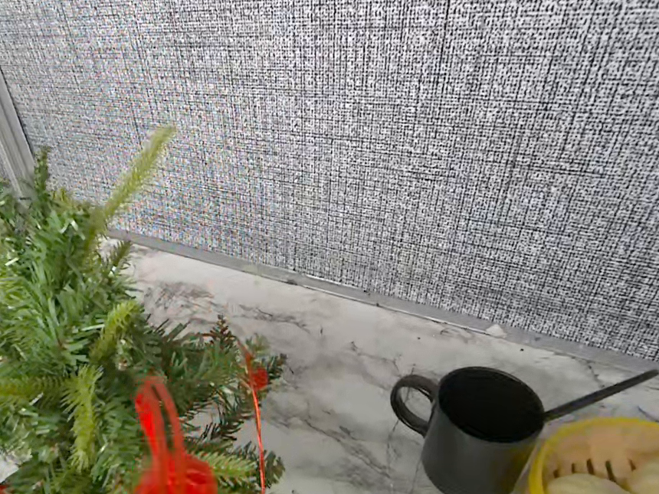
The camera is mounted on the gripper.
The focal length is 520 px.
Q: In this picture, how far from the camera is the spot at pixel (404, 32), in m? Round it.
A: That's 0.58 m.
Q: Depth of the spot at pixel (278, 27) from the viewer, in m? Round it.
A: 0.62 m.
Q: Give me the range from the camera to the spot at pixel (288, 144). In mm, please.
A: Depth: 692 mm.
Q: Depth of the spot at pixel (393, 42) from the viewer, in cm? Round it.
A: 59 cm, roughly.
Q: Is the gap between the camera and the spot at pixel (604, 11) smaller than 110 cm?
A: Yes.
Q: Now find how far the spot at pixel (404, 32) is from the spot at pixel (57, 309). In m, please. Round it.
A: Approximately 0.45 m.
